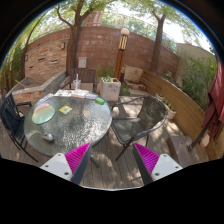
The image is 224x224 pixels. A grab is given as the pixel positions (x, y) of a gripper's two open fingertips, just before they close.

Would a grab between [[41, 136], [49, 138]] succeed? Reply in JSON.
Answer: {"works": false, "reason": "finger_hits_object"}

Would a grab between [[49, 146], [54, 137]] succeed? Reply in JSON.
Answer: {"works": false, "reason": "slips"}

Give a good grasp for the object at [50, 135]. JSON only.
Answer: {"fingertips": [[46, 143], [50, 133]]}

